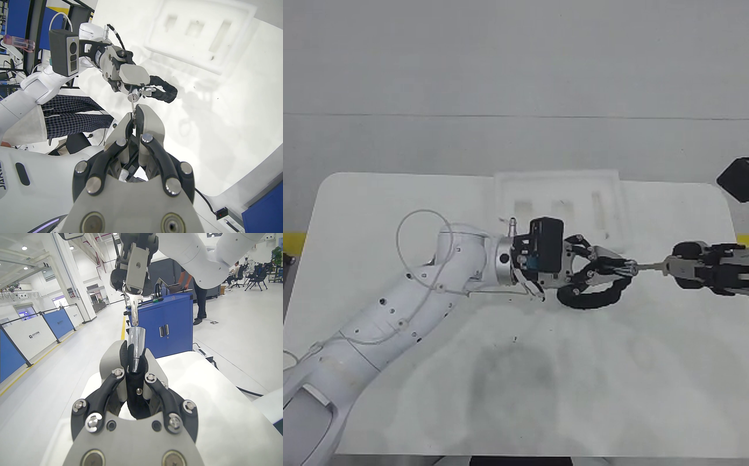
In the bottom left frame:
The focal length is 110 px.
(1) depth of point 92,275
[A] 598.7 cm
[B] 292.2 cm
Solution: A
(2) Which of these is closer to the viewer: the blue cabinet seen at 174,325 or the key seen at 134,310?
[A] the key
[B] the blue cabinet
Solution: A
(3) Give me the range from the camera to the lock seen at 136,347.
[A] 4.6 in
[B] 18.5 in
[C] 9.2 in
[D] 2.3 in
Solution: A
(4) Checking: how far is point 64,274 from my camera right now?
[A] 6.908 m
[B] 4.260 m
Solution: B
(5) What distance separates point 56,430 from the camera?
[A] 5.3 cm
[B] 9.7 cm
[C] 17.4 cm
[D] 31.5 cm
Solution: D
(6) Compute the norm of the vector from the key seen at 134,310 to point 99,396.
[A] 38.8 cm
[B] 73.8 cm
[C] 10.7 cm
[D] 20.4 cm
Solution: C
